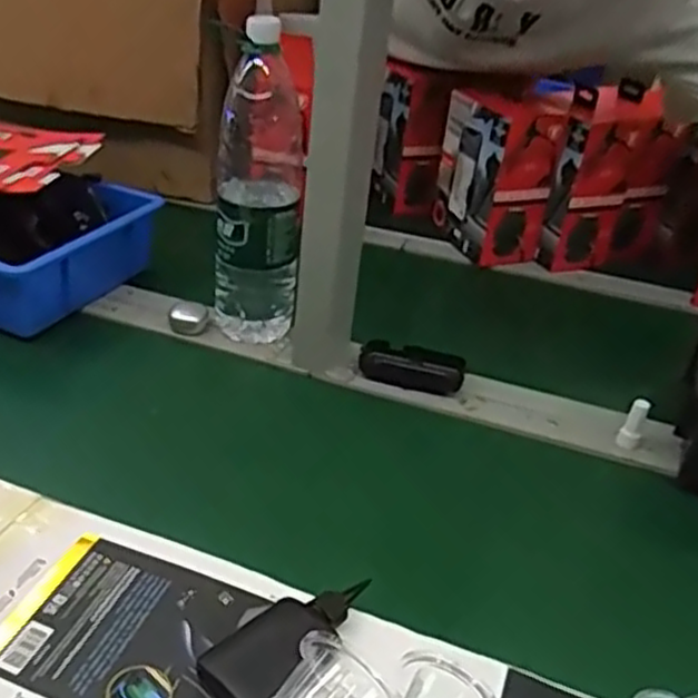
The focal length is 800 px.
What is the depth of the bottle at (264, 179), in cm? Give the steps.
Opposite edges: (264, 14), (255, 344)
Real span ≈ 34.8 cm
Span in pixels = √((264 - 255)² + (344 - 14)²) = 330 px
Distance = focal length · real span / span in pixels = 800 · 34.8 / 330 = 84.4 cm
